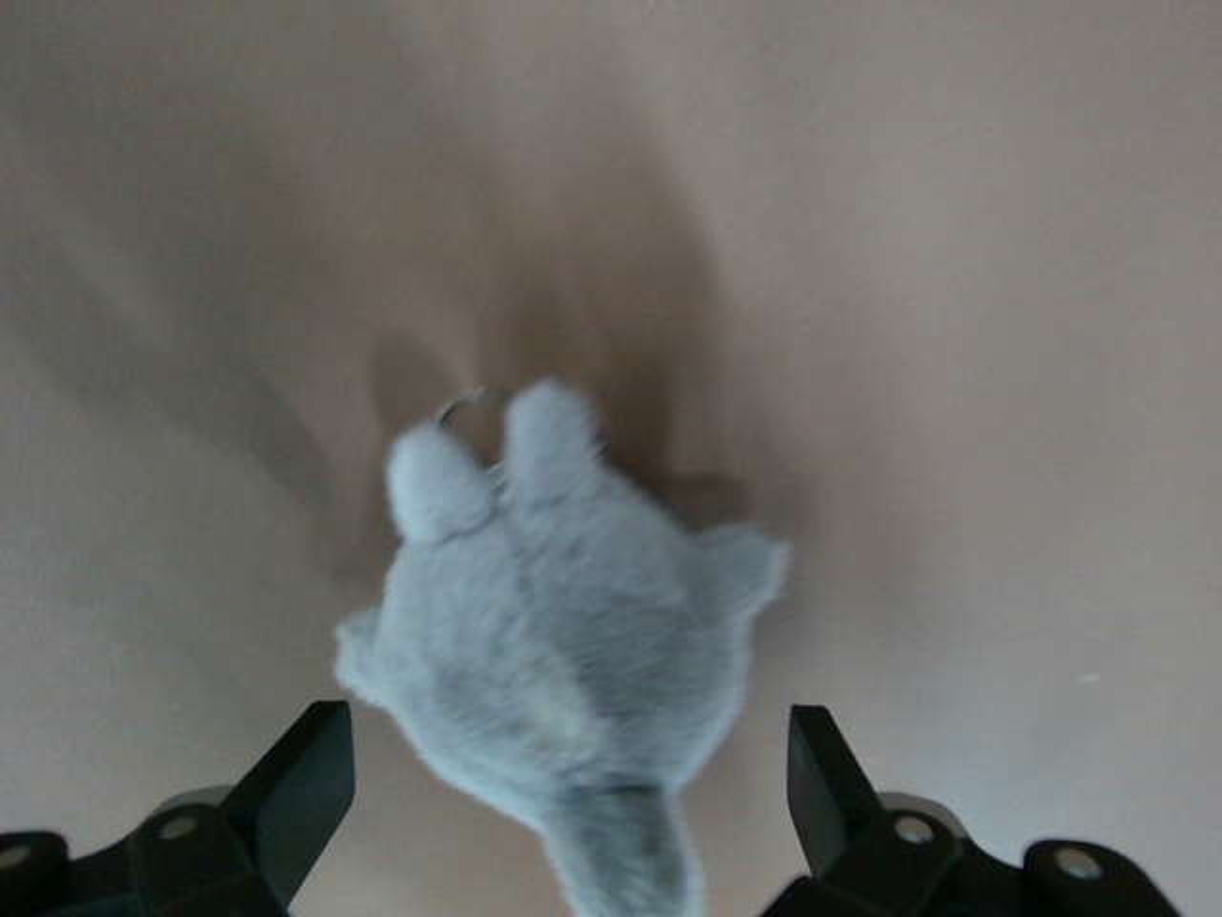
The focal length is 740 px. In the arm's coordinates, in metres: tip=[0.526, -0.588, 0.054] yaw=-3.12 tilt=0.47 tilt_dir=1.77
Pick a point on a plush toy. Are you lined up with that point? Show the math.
Plush toy: at (554, 644)
Spot straight below the gripper: (570, 746)
Gap right in the picture ≈ -0.002 m
Gap up in the picture ≈ 0.027 m
Picture right, in the arm's axes = (cos(yaw), sin(yaw)) = (cos(-3.12), sin(-3.12)) = (-1.000, -0.022)
Picture up, in the arm's axes = (-sin(yaw), cos(yaw)) = (0.022, -1.000)
Move = gap right * picture right + gap up * picture up = -0.002 * (-1.000, -0.022) + 0.027 * (0.022, -1.000) = (0.003, -0.027) m
Target = tip + move = (0.526, -0.588) + (0.003, -0.027) = (0.529, -0.615) m
Length of the move = sqrt(0.003^2 + (-0.027)^2) = 0.027 m
Lined up (within 0.02 m)? 0.027 >= 0.02, so no
